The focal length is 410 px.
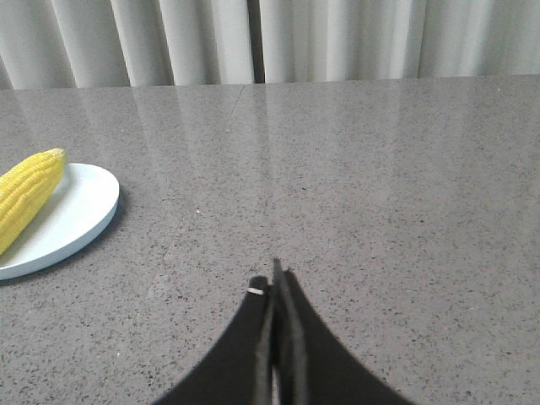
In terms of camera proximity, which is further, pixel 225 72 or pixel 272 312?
pixel 225 72

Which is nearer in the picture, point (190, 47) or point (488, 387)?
point (488, 387)

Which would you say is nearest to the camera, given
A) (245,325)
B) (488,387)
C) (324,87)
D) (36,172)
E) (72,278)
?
(245,325)

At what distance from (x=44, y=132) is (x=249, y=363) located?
0.666 meters

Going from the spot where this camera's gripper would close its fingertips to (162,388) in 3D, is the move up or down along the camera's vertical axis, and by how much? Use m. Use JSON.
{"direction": "down", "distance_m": 0.094}

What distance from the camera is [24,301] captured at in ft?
1.118

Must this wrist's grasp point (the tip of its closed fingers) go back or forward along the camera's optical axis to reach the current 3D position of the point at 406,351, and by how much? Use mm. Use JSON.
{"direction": "forward", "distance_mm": 164}

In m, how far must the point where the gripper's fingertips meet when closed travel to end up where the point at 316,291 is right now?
0.221

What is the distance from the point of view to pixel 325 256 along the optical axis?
0.362 meters

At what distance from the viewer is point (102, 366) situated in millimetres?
285

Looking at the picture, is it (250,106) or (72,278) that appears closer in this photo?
(72,278)

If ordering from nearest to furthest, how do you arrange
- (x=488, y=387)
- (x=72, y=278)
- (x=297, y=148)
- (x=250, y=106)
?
1. (x=488, y=387)
2. (x=72, y=278)
3. (x=297, y=148)
4. (x=250, y=106)

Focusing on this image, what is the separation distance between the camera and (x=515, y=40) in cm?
71.3

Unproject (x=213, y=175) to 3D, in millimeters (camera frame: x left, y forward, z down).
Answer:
(64, 495, -21)

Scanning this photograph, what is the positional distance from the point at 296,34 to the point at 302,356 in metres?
0.725

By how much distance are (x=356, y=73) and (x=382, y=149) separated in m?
0.295

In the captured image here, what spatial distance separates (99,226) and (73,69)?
513 mm

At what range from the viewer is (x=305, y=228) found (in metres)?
0.398

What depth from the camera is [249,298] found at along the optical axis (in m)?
0.098

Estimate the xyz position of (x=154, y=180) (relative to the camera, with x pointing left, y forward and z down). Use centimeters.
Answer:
(13.4, 49.4, -1.5)

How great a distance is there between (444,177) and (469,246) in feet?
0.382

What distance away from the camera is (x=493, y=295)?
315 millimetres

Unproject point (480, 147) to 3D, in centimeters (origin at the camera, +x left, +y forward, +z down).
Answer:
(-26.0, 51.0, -5.5)

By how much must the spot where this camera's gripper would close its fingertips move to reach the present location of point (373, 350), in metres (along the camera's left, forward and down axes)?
(-0.069, 0.166, 0.075)

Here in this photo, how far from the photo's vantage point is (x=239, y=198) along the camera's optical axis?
1.469 ft

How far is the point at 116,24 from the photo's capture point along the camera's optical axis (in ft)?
2.506

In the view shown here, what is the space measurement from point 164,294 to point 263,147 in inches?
10.54
